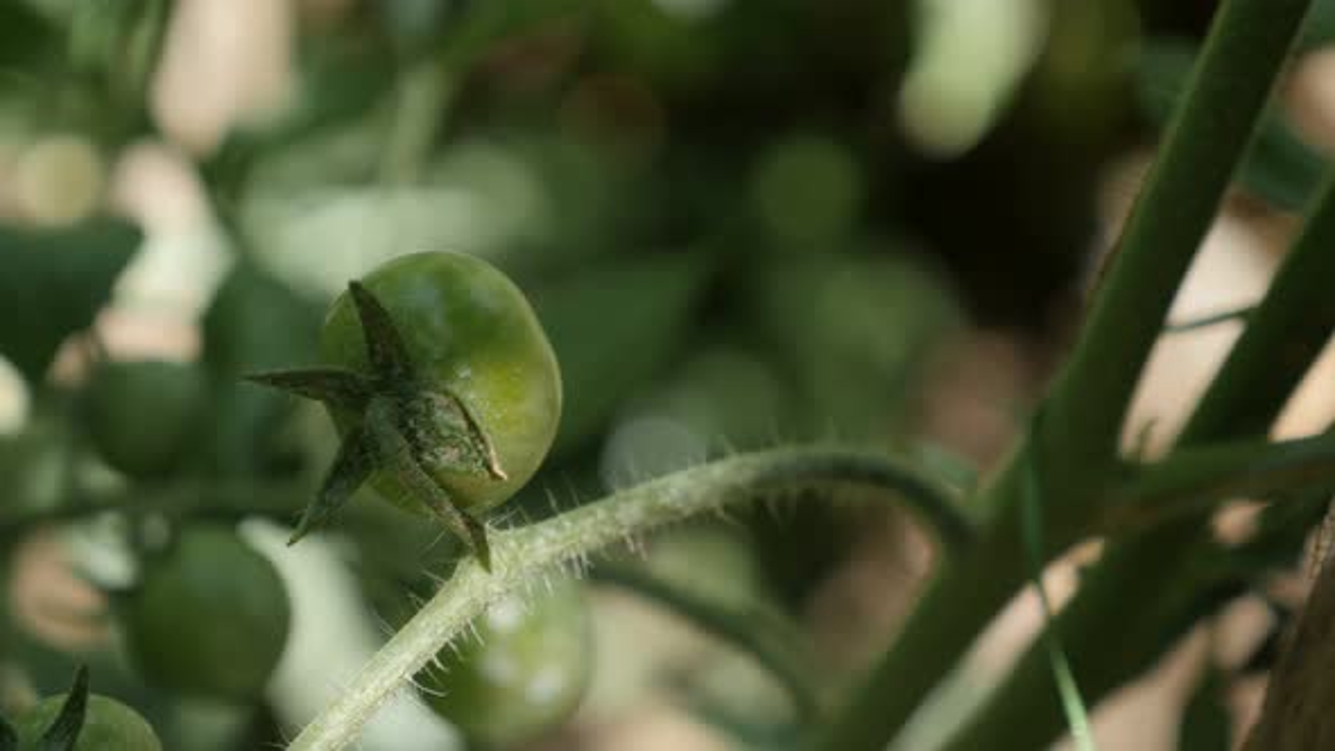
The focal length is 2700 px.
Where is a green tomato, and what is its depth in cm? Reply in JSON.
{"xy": [462, 363], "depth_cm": 25.3}
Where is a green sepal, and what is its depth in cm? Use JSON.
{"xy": [320, 385], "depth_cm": 24.9}
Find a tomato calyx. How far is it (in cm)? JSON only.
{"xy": [394, 428], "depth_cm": 24.7}
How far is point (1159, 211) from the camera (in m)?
0.284
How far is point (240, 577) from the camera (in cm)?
32.2
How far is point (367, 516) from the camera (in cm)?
35.0
